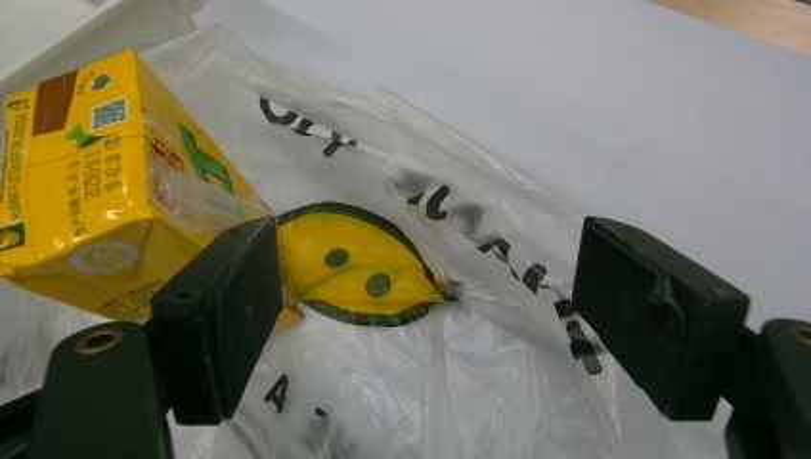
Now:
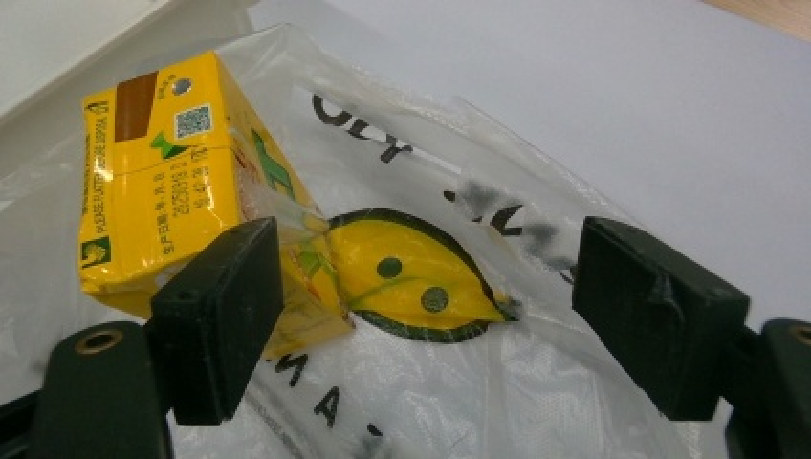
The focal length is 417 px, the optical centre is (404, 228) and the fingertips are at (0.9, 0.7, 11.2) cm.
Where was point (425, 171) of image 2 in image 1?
[365, 162]
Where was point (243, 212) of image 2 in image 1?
[157, 195]
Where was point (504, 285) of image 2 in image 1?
[442, 267]
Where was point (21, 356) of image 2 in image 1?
out of view
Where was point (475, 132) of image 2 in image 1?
[397, 119]
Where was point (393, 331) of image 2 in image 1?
[340, 318]
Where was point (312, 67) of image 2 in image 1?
[245, 66]
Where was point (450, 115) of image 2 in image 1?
[374, 104]
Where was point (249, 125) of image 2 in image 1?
[175, 119]
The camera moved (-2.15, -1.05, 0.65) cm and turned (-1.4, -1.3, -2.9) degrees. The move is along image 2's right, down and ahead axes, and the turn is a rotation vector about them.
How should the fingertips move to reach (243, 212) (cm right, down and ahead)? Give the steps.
Match in image 1: (157, 195)
Lens distortion: small
With the camera's turn undone = (157, 195) rotated by (1.4, 1.3, 2.9) degrees = (171, 173)
Shift in x = 171 - 243 = -72 px
Pixels from centre = 171 - 404 = -233 px
Depth = (focal length * move right - pixels from centre * move ahead) / shift = (417 * (-2.15) - (-233) * 0.65) / (-72) = (-896.55 - (-151.45)) / (-72) = -745.1 / (-72) = 10.3 cm
Right of the camera = (x - centre x) * depth / focal length = (243 - 404) * 10.3 / 417 = -4.0 cm
Down from the camera = (y - centre y) * depth / focal length = (212 - 228) * 10.3 / 417 = -0.4 cm
Offset = (right, down, depth) - fingertips = (-4.0, -0.4, 10.3) - (0.9, 0.7, 11.2) = (-4.9, -1.1, -0.9) cm
Between the fingers? maybe
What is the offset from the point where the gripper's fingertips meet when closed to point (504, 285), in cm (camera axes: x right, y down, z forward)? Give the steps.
Match in image 1: (442, 267)
Lens distortion: small
With the camera's turn undone = (442, 267) rotated by (1.4, 1.3, 2.9) degrees = (450, 259)
Shift in x = 450 - 504 = -54 px
Pixels from centre = 450 - 404 = 46 px
Depth = (focal length * move right - pixels from centre * move ahead) / shift = (417 * (-2.15) - 46 * 0.65) / (-54) = (-896.55 - 29.9) / (-54) = -926.45 / (-54) = 17.2 cm
Right of the camera = (x - centre x) * depth / focal length = (504 - 404) * 17.2 / 417 = 4.1 cm
Down from the camera = (y - centre y) * depth / focal length = (285 - 228) * 17.2 / 417 = 2.4 cm
Offset = (right, down, depth) - fingertips = (4.1, 2.4, 17.2) - (0.9, 0.7, 11.2) = (3.2, 1.7, 6.0) cm
Between the fingers? no
